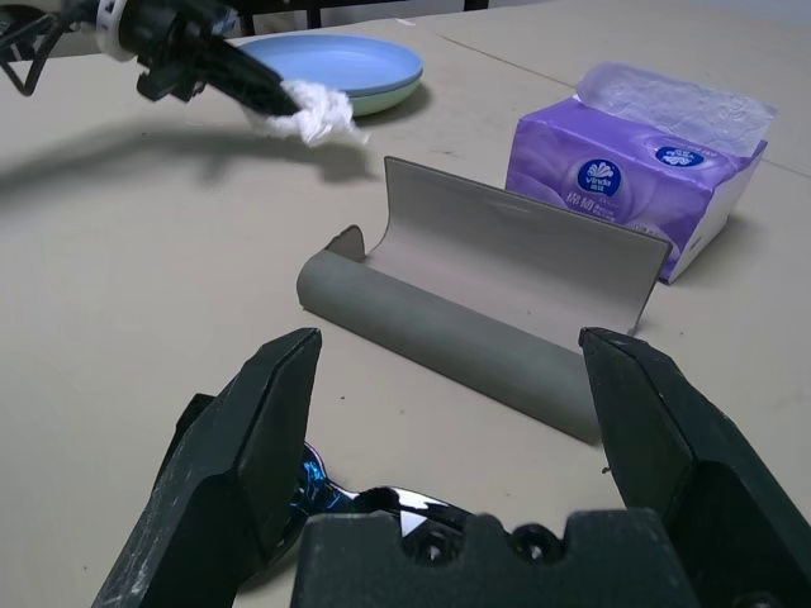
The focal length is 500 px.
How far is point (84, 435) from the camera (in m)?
0.195
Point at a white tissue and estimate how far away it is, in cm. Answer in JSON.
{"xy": [725, 120], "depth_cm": 27.5}
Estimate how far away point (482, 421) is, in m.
0.210
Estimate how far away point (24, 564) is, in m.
0.158
